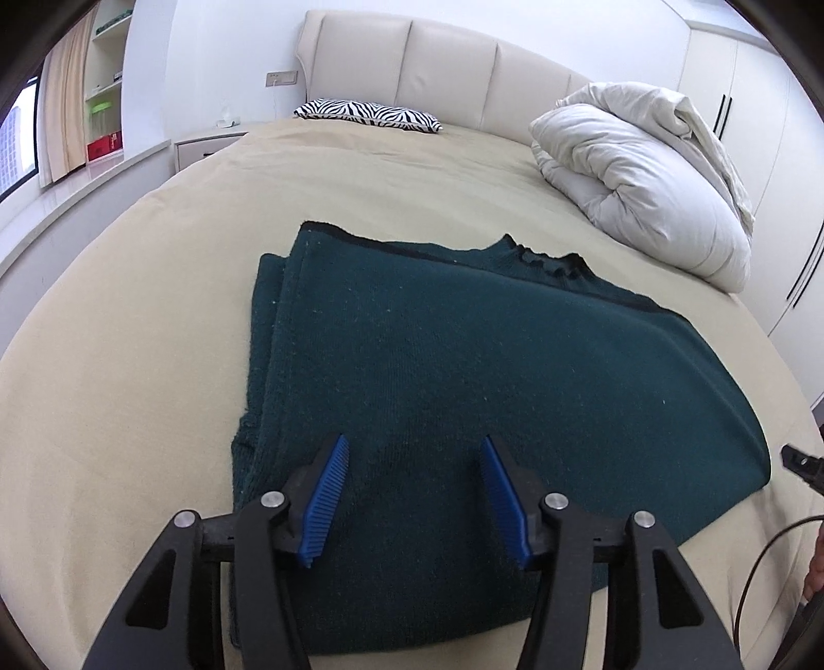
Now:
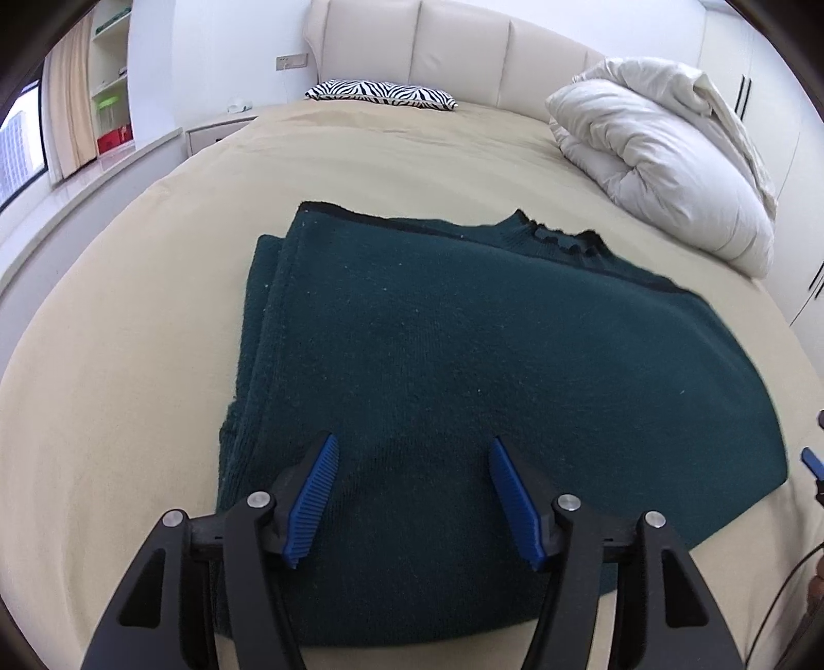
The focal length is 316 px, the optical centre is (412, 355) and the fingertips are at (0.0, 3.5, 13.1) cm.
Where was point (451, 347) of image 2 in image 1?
[456, 359]
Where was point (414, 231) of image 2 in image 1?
[410, 255]
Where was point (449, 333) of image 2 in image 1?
[452, 347]
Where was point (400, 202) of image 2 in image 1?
[395, 225]
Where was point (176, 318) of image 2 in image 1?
[180, 330]
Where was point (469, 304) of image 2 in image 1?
[467, 322]
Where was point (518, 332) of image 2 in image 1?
[510, 351]
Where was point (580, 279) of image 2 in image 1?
[565, 300]
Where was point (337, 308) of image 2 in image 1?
[343, 327]
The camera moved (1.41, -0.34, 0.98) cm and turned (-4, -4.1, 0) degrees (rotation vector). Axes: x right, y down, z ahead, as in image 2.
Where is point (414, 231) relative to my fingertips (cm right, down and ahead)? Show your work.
Match in image 1: (410, 255)
Lens distortion: small
Corrected for the turn = (410, 255) rotated by (4, 4.1, 0) degrees = (433, 230)
Parallax in x = 433 - 414 = 19 px
Pixels from centre = 433 - 412 = 21 px
Depth = (focal length * move right - pixels from centre * move ahead) / parallax = (316 * 1.41 - 21 * 0.98) / 19 = (445.56 - 20.58) / 19 = 424.98 / 19 = 22.4 cm
Right of the camera ~ 0.1 cm
Down from the camera ~ -9.3 cm
Offset = (right, down, depth) - fingertips = (0.1, -9.3, 22.4) - (0.0, 3.5, 13.1) = (0.1, -12.8, 9.3) cm
Between the fingers? no
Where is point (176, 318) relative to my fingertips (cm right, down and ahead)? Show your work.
Match in image 1: (180, 330)
Lens distortion: too large to triangulate
Depth ~ 15.4 cm
Right of the camera ~ -14.5 cm
Down from the camera ~ -2.3 cm
Offset = (right, down, depth) - fingertips = (-14.5, -2.3, 15.4) - (0.0, 3.5, 13.1) = (-14.5, -5.8, 2.3) cm
Between the fingers? no
